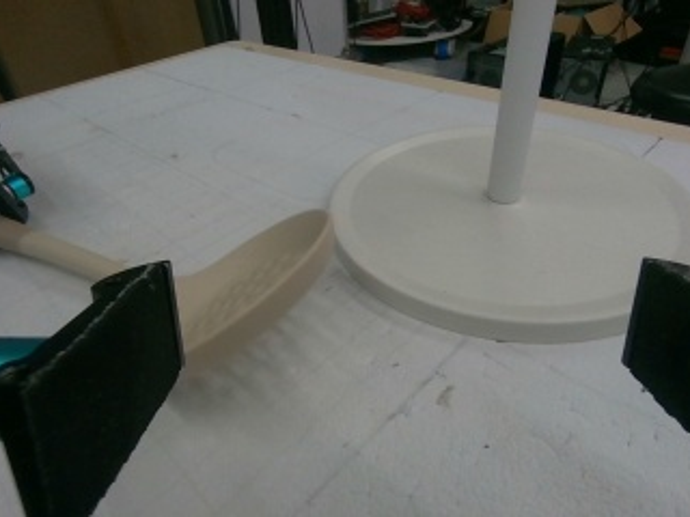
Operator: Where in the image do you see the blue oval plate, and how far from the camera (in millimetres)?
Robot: Not in frame.
Operator: Depth to pixel (16, 110), please.
Robot: About 515 mm.
